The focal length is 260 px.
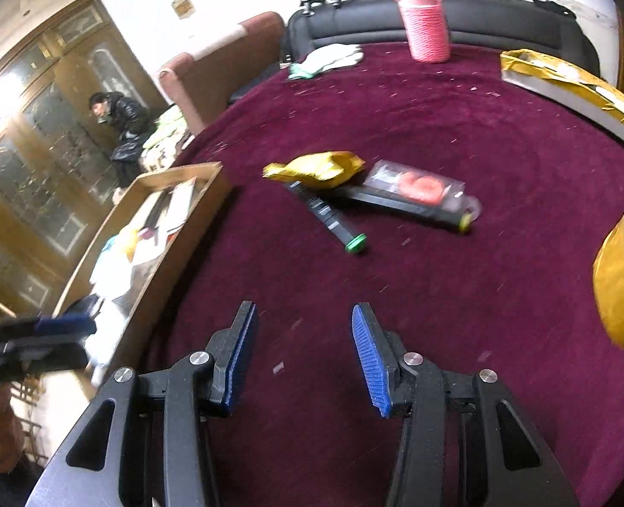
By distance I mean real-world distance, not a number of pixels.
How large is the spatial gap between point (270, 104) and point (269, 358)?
443 mm

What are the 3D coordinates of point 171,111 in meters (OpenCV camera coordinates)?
(-1.233, -1.248, 1.851)

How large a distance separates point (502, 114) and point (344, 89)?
0.26m

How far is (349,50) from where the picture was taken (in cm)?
45.8

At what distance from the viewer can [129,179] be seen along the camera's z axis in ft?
6.54

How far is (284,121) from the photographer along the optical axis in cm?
37.8

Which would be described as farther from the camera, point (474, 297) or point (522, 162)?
point (522, 162)

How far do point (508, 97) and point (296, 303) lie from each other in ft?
1.32

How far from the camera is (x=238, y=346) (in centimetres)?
8.5

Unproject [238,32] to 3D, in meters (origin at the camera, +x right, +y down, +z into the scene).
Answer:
(-0.429, -1.317, 1.119)

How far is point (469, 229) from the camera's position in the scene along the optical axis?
0.18 m

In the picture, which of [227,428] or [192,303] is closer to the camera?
[227,428]

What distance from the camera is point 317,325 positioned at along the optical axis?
7.24 inches

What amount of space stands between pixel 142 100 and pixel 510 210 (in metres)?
3.52

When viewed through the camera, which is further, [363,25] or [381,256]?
[363,25]

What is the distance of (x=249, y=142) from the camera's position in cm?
37.5

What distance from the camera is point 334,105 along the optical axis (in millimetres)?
360
